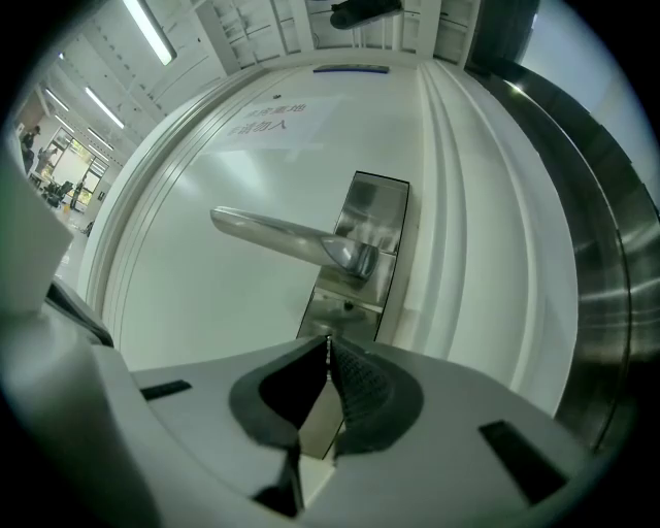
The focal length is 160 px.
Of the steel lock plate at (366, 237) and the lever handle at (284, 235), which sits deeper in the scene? The steel lock plate.
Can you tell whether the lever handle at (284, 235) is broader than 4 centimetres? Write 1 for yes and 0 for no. 0
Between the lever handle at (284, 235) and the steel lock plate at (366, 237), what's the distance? Around 3.3 inches.
